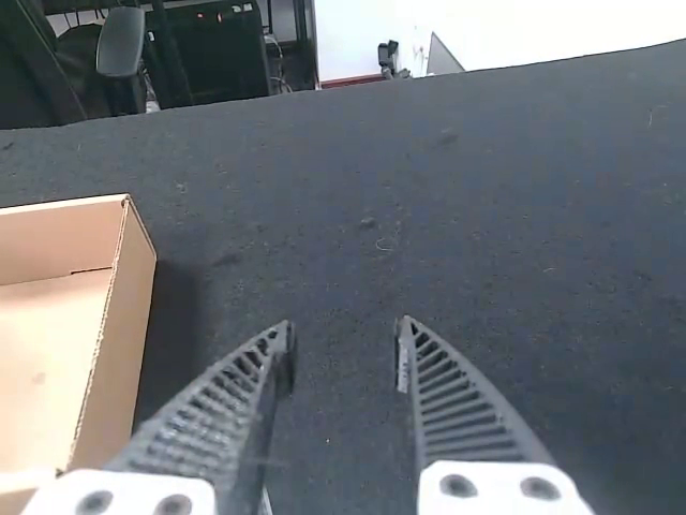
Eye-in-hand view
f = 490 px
Order the spot at pixel (119, 364) and the box @ (65, 311) by distance to the camera: which is closest? The spot at pixel (119, 364).
What's the depth of the spot at pixel (235, 76) in this frame? Roughly is fine. About 145 cm.
Which of the spot at pixel (505, 256) and the spot at pixel (161, 387) is the camera farther from? The spot at pixel (505, 256).
What depth would a depth sensor at the camera report for the spot at pixel (417, 353)? Roughly is fine. About 12 cm.
Estimate the real-world distance between the spot at pixel (235, 76) and the spot at pixel (372, 105). Roughly is fine. About 108 cm.
I'd like the distance from the camera to the spot at pixel (470, 133). Roughly is fine. About 45 cm.
the depth at the spot at pixel (372, 105)? Roughly is fine. About 49 cm.
